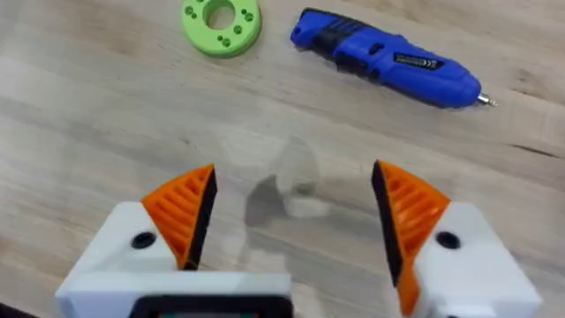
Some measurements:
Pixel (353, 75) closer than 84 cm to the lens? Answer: yes
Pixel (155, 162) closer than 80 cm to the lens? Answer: yes
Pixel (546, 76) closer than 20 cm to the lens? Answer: no
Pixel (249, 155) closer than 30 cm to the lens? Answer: no
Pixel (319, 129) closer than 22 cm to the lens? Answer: no
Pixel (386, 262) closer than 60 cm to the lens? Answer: yes
